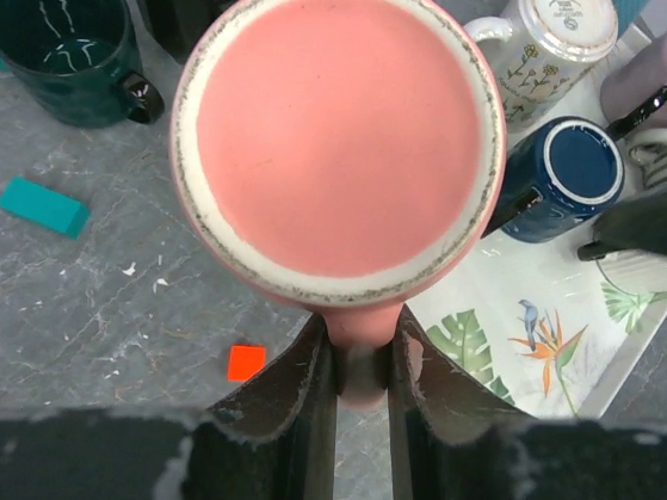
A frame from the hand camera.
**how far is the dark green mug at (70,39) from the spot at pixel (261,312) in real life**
25.8 cm.

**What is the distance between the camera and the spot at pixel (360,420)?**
40.5 cm.

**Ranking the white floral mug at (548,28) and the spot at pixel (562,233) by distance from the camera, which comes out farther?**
The spot at pixel (562,233).

